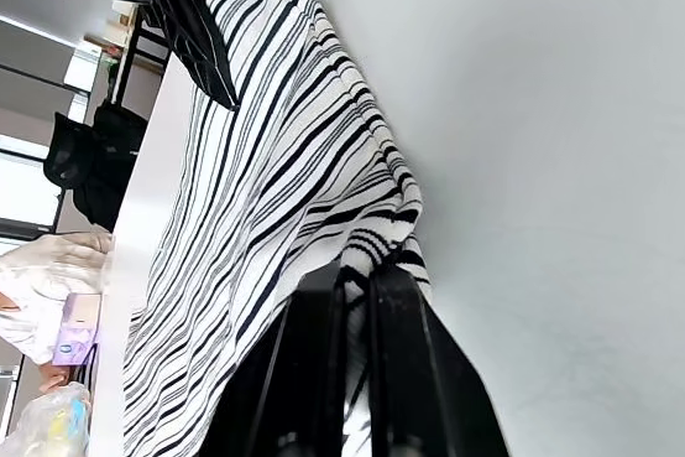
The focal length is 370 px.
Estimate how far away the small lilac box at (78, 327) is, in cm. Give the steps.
Actual size ~ 14.9 cm
Endpoints: (70, 364), (86, 295)
Size in pixels = sqrt((86 - 70)**2 + (364 - 295)**2) = 71 px
Depth = focal length * actual size / size in pixels = 370 * 14.9 / 71 = 77.6 cm
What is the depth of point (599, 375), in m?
0.08
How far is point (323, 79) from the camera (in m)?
0.17
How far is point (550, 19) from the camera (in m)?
0.10
